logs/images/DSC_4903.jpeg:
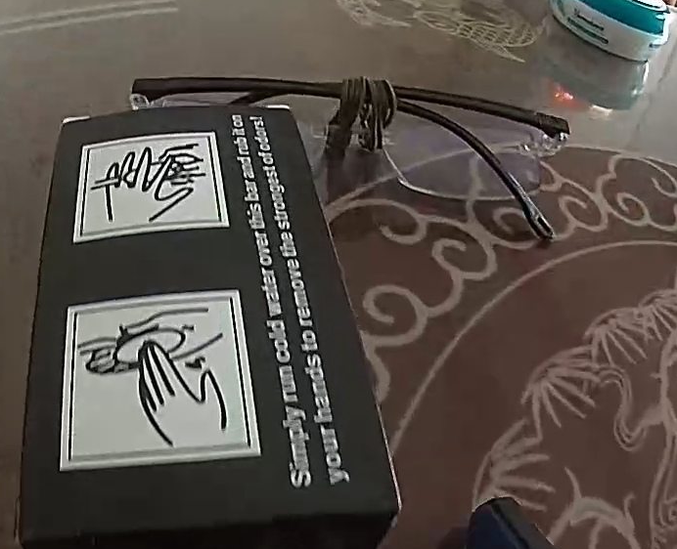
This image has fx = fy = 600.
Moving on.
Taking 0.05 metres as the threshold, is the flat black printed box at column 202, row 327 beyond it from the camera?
Yep.
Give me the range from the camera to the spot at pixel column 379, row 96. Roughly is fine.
Maybe 0.16 metres.
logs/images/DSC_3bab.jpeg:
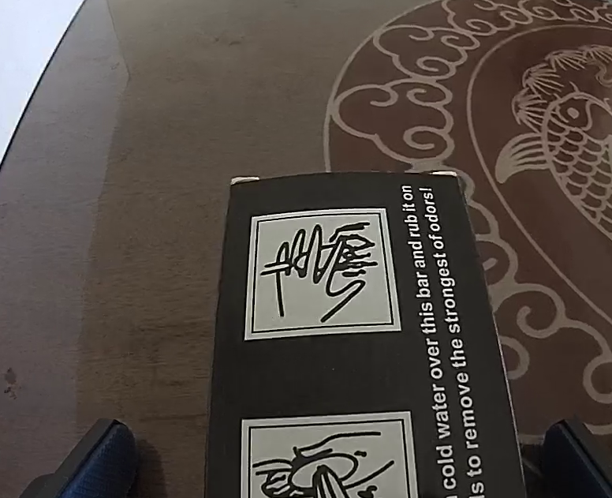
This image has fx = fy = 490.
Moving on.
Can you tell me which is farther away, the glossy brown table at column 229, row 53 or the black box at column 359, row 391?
Looks like the glossy brown table.
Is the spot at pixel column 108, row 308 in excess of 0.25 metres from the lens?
Nope.
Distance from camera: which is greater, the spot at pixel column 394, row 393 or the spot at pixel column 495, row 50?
Farther: the spot at pixel column 495, row 50
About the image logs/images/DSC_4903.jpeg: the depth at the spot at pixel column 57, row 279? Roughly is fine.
Somewhere near 0.10 metres.
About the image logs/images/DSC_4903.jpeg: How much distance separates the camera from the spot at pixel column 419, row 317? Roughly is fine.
Around 0.15 metres.
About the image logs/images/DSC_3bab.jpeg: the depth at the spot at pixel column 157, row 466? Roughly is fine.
I'd estimate 0.11 metres.
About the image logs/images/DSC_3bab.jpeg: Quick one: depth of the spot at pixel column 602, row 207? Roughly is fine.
The spot at pixel column 602, row 207 sits about 0.15 metres away.
